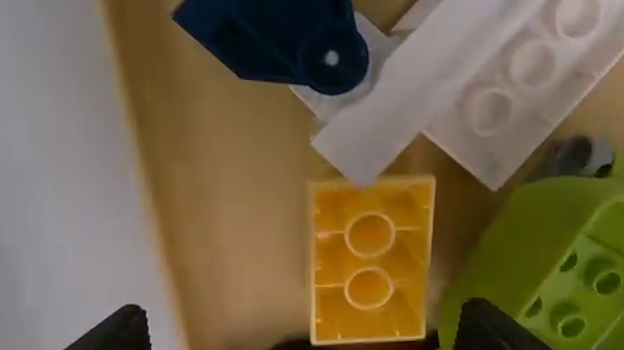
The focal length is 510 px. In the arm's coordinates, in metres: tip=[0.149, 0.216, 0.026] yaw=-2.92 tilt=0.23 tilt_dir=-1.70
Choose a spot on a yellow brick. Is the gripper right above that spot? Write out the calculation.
Yellow brick: at (370, 260)
Where the gripper would land: (288, 211)
Gap right in the image ≈ 0.021 m
Gap up in the image ≈ -0.008 m
Image right, in the arm's axes = (cos(yaw), sin(yaw)) = (cos(-2.92), sin(-2.92)) = (-0.976, -0.220)
Image up, in the arm's axes = (-sin(yaw), cos(yaw)) = (0.220, -0.976)
Move = gap right · image right + gap up · image up = 0.021 · (-0.976, -0.220) + (-0.008) · (0.220, -0.976) = (-0.022, 0.003) m
Goal = tip + move = (0.149, 0.216) + (-0.022, 0.003) = (0.127, 0.219) m
Length of the move = √((-0.022)² + 0.003²) = 0.022 m
Lined up (within 0.02 m)? 0.022 ≥ 0.02, so no
